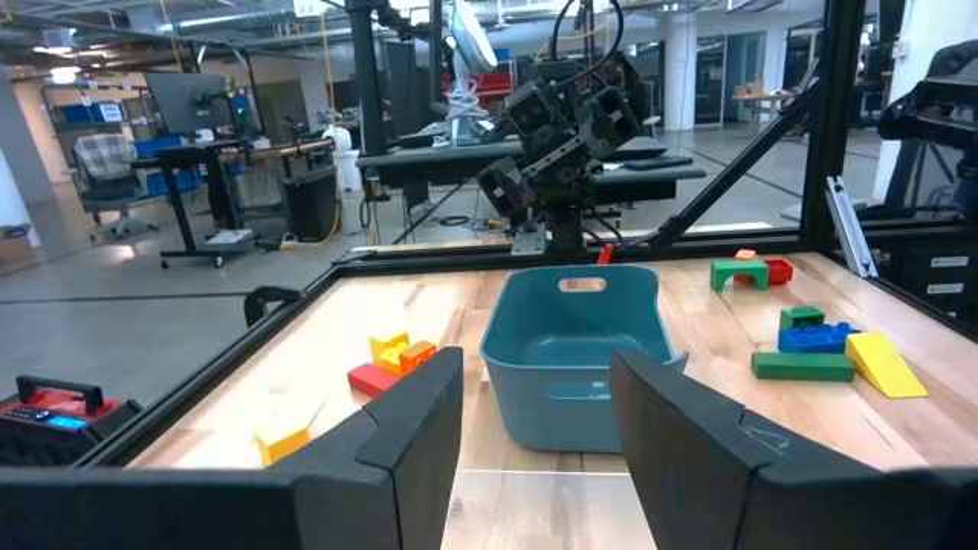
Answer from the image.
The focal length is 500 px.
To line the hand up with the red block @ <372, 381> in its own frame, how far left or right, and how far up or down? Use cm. left 12.3 centimetres, down 18.9 centimetres
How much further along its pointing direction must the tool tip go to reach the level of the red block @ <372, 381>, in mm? about 302 millimetres
